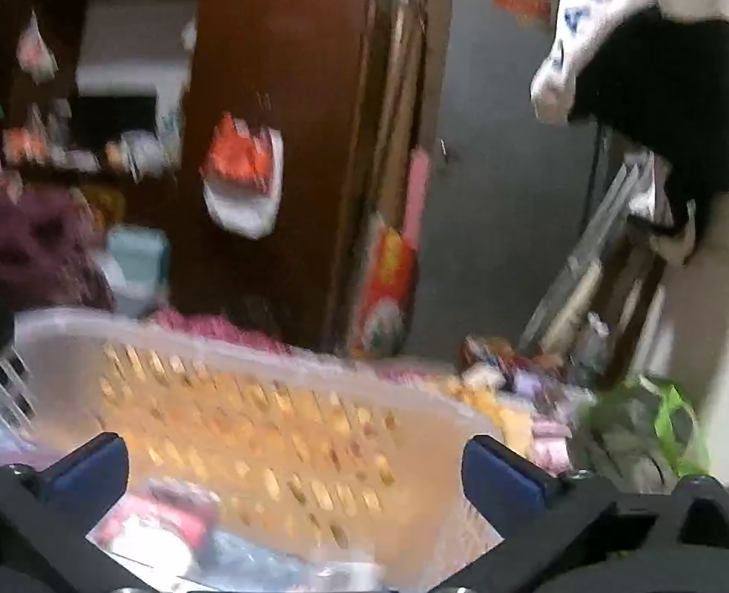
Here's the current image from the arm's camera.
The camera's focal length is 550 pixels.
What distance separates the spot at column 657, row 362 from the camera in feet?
4.2
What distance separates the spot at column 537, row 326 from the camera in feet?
5.8
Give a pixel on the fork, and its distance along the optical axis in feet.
Not visible.
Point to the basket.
column 227, row 354
